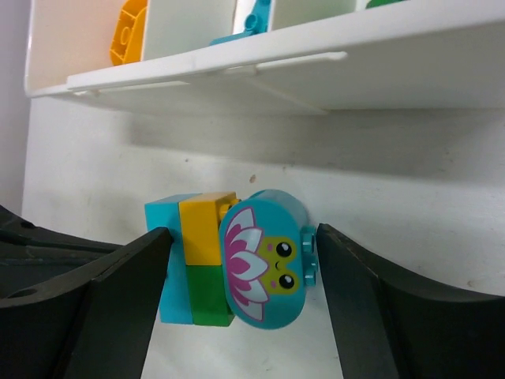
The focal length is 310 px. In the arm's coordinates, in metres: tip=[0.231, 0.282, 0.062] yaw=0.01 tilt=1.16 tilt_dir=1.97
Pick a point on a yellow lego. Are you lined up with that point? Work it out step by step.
Yellow lego: at (202, 211)
Going straight down, the gripper lands at: (243, 232)
Gap right in the image ≈ -0.008 m
Gap up in the image ≈ 0.010 m
Image right, in the arm's axes = (cos(yaw), sin(yaw)) = (cos(0.01), sin(0.01)) = (1.000, 0.010)
Image up, in the arm's axes = (-sin(yaw), cos(yaw)) = (-0.010, 1.000)
Move = gap right × image right + gap up × image up = -0.008 × (1.000, 0.010) + 0.010 × (-0.010, 1.000) = (-0.008, 0.010) m
New position = tip + move = (0.231, 0.282) + (-0.008, 0.010) = (0.223, 0.292) m
Distance to move = √((-0.008)² + 0.010²) = 0.013 m
Lined up (within 0.02 m)? 0.013 < 0.02, so yes
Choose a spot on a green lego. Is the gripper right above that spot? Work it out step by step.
Green lego: at (211, 311)
Going straight down, the gripper lands at: (243, 232)
Gap right in the image ≈ -0.015 m
Gap up in the image ≈ -0.038 m
Image right, in the arm's axes = (cos(yaw), sin(yaw)) = (cos(0.01), sin(0.01)) = (1.000, 0.010)
Image up, in the arm's axes = (-sin(yaw), cos(yaw)) = (-0.010, 1.000)
Move = gap right × image right + gap up × image up = -0.015 × (1.000, 0.010) + (-0.038) × (-0.010, 1.000) = (-0.015, -0.038) m
New position = tip + move = (0.231, 0.282) + (-0.015, -0.038) = (0.216, 0.244) m
Distance to move = √((-0.015)² + (-0.038)²) = 0.041 m
Lined up (within 0.02 m)? 0.041 ≥ 0.02, so no
